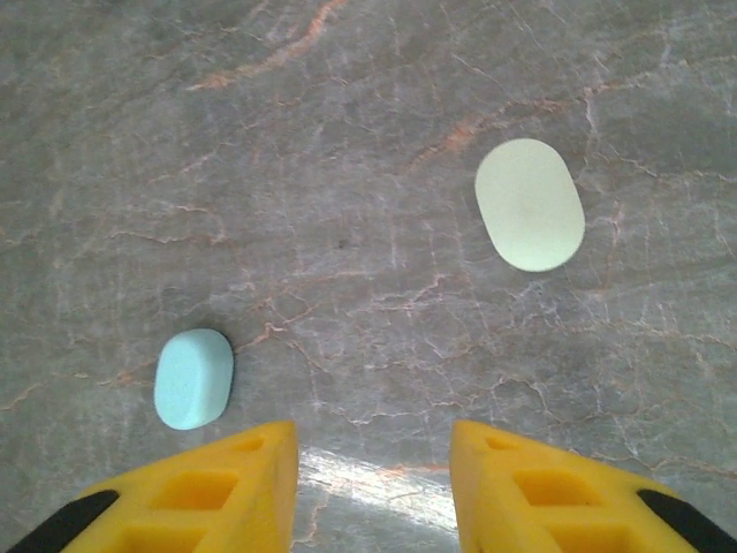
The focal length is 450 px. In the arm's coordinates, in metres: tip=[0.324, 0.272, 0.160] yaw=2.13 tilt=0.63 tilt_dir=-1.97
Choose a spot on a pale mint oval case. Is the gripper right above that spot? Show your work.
Pale mint oval case: pixel (192, 383)
Spot straight below the gripper: (483, 357)
Error right in the picture ≈ -0.158 m
Error up in the picture ≈ -0.019 m
Picture right, in the arm's axes = (cos(yaw), sin(yaw)) = (cos(2.13), sin(2.13)) = (-0.531, 0.848)
Picture up, in the arm's axes = (-sin(yaw), cos(yaw)) = (-0.848, -0.531)
Move = error right × picture right + error up × picture up = -0.158 × (-0.531, 0.848) + (-0.019) × (-0.848, -0.531) = (0.100, -0.124) m
Goal = tip + move = (0.324, 0.272) + (0.100, -0.124) = (0.424, 0.148) m
Length of the move = √(0.100² + (-0.124)²) = 0.159 m
Lined up (within 0.02 m)? 0.159 ≥ 0.02, so no
